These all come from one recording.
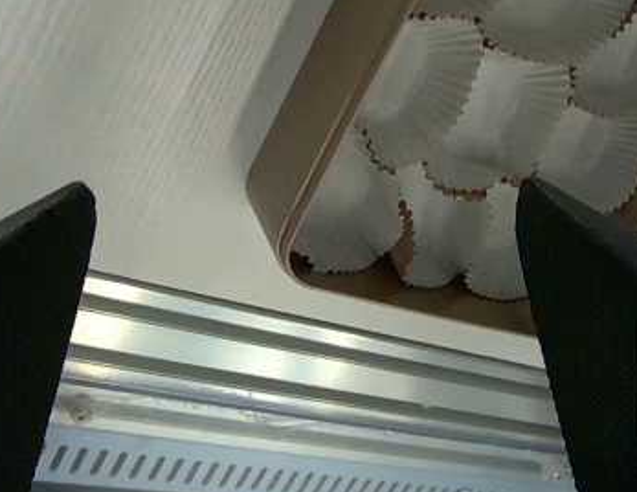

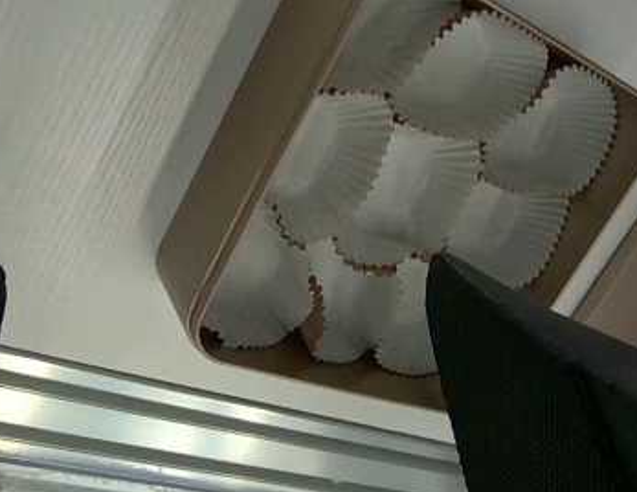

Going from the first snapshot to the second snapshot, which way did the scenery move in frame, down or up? down
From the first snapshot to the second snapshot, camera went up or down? up
